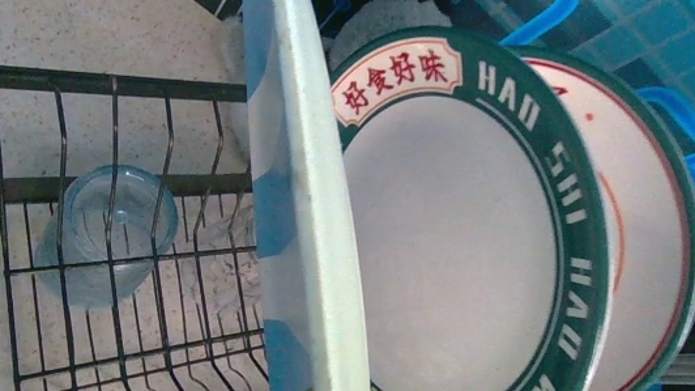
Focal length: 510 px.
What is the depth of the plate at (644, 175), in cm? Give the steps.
Physical span ≈ 13.7 cm
Edge pixels: (600, 71), (649, 384)
Span in pixels = sqrt((649 - 600)^2 + (384 - 71)^2) = 317 px
Distance from the camera = focal length * physical span / span in pixels = 510 * 13.7 / 317 = 22.0 cm
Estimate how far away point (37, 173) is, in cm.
42.4
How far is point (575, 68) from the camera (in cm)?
22.8
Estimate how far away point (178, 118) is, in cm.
50.2
